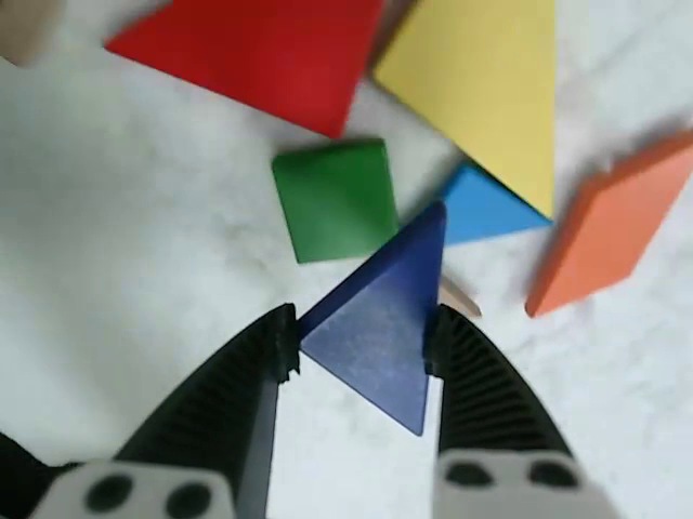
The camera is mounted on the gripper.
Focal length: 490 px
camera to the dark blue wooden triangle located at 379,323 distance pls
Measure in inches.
4.9 inches.
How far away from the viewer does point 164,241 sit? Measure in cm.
16.8 centimeters.
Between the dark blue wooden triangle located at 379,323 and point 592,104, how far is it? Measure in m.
0.089 meters.
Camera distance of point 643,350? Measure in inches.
7.2 inches.
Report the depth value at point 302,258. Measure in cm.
15.8 centimeters.
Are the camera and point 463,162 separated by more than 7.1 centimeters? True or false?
True.
